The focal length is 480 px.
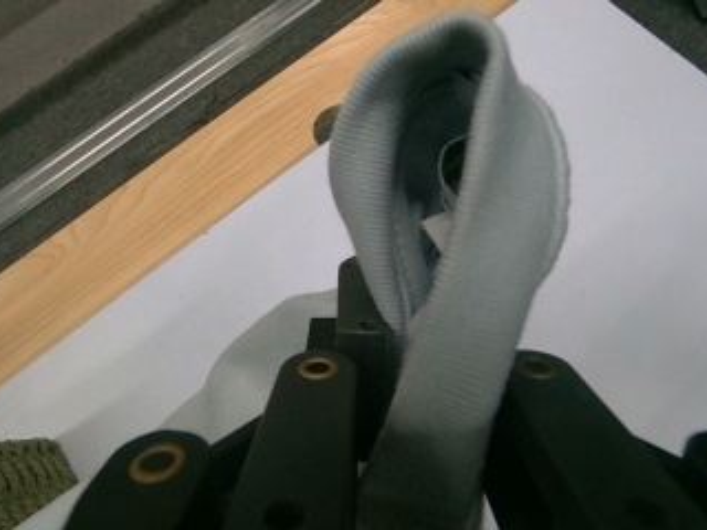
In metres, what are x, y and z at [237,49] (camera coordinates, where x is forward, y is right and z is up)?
(1.180, -0.288, 0.534)

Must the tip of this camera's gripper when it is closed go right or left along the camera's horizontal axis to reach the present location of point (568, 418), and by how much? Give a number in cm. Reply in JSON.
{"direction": "right", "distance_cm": 2.1}

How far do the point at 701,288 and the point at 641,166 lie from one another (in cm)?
10.1

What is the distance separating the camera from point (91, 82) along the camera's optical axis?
1.17 meters

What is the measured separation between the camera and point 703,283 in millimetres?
344

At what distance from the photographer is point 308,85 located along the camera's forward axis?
0.44 metres

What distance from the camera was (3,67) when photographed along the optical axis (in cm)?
120.0

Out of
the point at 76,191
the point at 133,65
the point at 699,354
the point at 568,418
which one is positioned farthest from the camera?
the point at 133,65

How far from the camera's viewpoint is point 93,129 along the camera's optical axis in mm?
1135

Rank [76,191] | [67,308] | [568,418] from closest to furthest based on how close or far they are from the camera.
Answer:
[568,418]
[67,308]
[76,191]

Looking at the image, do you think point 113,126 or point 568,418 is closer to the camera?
point 568,418

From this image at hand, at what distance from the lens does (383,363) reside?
0.274ft

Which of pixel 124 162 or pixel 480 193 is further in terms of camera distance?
pixel 124 162

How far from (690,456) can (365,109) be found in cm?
6.7

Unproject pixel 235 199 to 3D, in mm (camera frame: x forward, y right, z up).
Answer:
(411, -102, 56)

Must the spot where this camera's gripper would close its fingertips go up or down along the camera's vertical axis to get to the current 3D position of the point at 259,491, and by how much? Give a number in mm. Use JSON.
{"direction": "down", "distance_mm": 17}

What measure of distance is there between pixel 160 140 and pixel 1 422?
91.2 cm

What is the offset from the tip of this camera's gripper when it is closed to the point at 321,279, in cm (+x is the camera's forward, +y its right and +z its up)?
(24.9, -3.2, -0.3)

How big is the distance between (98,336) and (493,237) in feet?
1.20

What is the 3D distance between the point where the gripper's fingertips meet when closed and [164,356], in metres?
0.29

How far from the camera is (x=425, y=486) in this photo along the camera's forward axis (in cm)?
7.1

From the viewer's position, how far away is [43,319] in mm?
388

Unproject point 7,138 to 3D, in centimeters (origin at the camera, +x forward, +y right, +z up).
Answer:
(113.7, -83.5, 30.7)

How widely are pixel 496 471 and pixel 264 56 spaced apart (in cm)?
126.7

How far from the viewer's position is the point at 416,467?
2.77 inches

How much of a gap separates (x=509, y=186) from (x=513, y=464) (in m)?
0.04

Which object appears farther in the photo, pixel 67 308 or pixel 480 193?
pixel 67 308
